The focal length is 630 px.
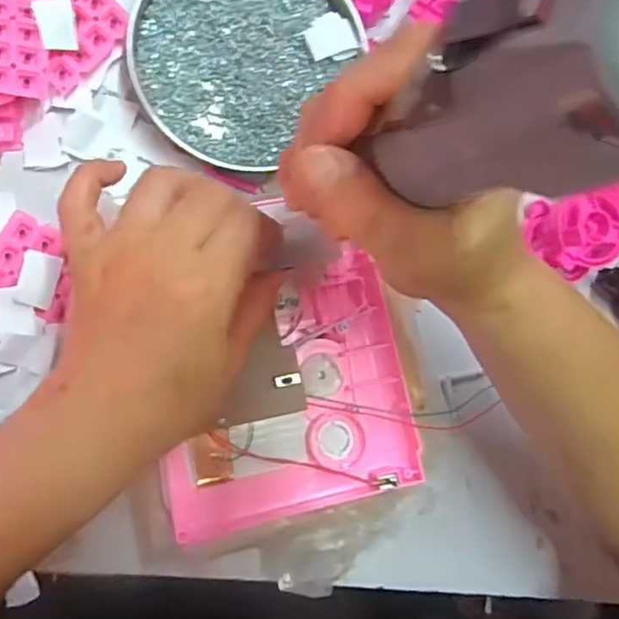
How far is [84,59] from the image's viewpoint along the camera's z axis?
338 millimetres

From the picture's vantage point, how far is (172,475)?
0.32m

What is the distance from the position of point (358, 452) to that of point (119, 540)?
0.471ft

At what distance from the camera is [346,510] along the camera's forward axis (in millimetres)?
349

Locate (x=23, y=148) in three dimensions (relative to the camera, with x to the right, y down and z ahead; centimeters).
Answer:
(-16.4, -9.2, 33.9)

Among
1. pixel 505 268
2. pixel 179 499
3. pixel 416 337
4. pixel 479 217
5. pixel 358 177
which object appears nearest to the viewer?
pixel 358 177

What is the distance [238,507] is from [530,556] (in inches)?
7.73

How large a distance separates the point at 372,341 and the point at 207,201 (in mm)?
132

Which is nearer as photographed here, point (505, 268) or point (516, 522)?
point (505, 268)

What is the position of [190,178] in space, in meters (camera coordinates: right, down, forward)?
(-0.054, -0.059, 0.275)

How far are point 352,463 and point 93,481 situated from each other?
0.15m

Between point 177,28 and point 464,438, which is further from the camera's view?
point 464,438

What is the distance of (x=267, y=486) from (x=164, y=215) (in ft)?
0.51

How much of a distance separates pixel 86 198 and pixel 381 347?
0.577 feet

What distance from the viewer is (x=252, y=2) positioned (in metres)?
0.36

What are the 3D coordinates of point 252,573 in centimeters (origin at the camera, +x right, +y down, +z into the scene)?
(-3.4, 15.0, 36.7)

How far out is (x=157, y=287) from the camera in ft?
0.80

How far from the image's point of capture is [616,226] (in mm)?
397

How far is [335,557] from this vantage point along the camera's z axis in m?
0.35

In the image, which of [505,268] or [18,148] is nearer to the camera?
[505,268]

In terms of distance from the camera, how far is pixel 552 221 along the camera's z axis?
391 mm

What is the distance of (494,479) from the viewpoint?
16.05 inches

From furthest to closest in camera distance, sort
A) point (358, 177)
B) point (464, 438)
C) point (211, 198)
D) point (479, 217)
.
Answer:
point (464, 438)
point (211, 198)
point (479, 217)
point (358, 177)
